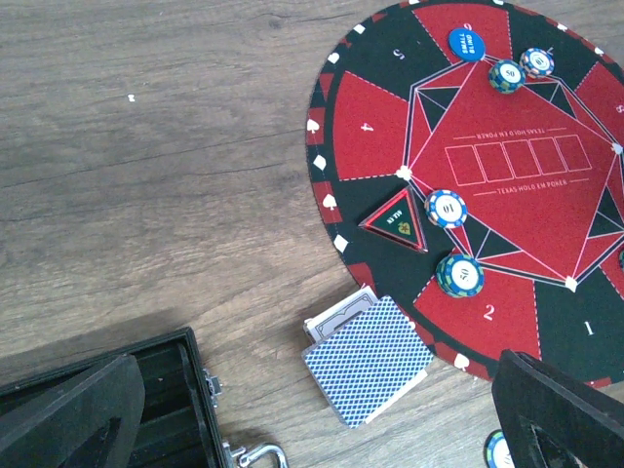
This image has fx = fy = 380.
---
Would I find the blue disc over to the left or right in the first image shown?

Right.

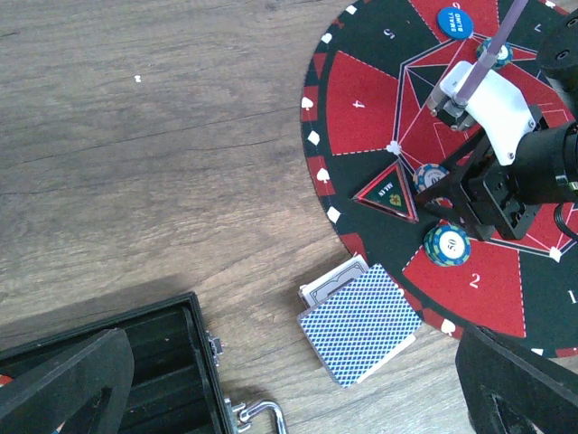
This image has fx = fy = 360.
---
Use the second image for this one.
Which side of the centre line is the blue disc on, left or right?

Right.

